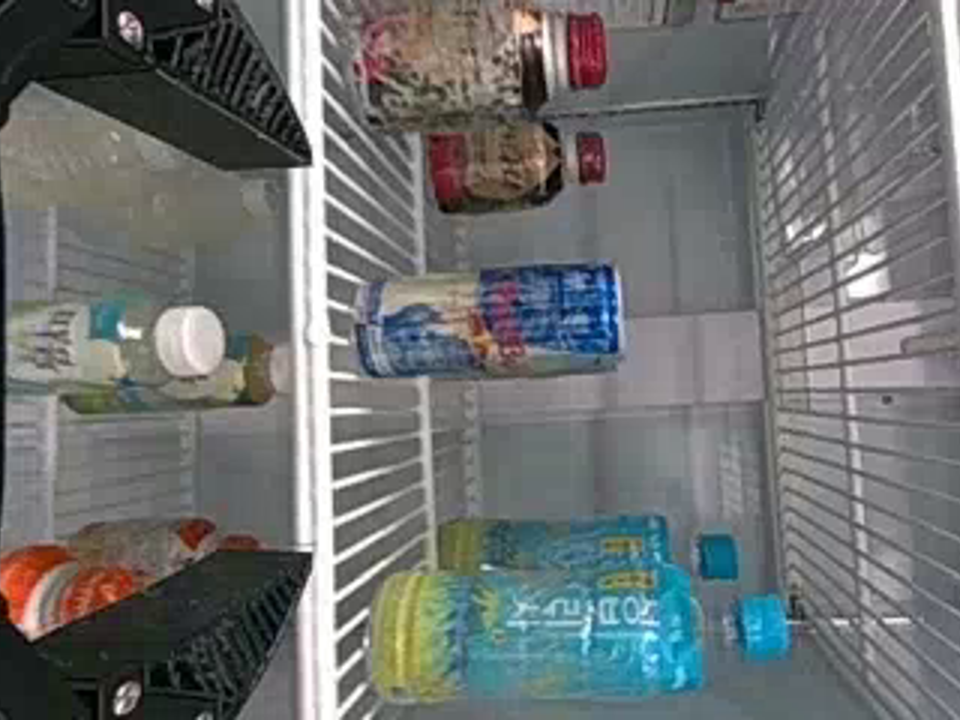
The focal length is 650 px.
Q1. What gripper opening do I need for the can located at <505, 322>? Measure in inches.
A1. 2.0 in

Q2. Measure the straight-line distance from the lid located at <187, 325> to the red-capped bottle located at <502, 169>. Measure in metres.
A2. 0.230 m

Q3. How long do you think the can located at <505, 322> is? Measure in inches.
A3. 5.1 in

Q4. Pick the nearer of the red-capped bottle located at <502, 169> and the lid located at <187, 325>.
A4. The lid

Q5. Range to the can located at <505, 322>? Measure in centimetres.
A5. 31.4 cm

